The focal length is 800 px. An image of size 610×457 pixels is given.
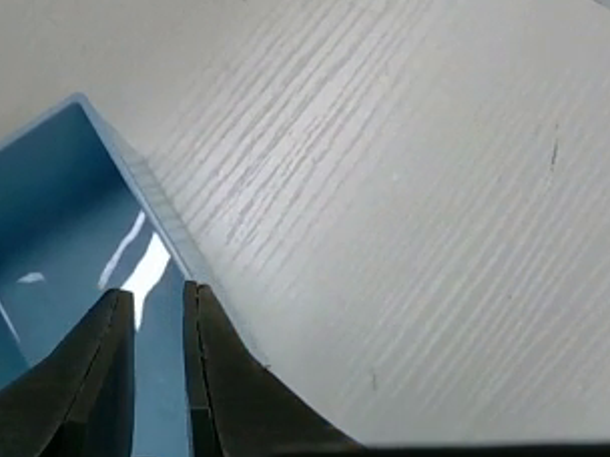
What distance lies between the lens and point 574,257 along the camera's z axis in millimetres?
264

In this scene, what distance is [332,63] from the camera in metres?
0.27

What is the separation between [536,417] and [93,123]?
0.16 metres

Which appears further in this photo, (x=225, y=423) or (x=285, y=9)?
(x=285, y=9)

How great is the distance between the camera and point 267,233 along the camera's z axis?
265mm

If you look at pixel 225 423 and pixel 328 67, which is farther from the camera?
pixel 328 67

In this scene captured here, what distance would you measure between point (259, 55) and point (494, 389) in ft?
0.44

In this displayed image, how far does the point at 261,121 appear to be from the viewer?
10.59 inches

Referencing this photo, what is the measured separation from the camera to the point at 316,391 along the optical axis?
0.849ft

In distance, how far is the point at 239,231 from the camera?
265mm

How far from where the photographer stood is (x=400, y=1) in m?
0.27

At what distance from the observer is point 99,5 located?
0.901ft

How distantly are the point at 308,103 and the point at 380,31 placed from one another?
0.114 feet

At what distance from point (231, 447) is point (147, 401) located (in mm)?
186

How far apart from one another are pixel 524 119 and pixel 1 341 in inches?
7.27

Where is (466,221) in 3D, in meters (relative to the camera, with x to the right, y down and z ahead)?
(0.051, -0.002, 0.265)

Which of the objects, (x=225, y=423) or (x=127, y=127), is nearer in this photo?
(x=225, y=423)

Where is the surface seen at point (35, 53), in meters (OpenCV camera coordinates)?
(-0.096, -0.063, 0.273)

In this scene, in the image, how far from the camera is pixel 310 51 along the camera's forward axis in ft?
0.89

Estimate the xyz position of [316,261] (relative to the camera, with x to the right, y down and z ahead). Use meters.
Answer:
(0.003, 0.011, 0.264)
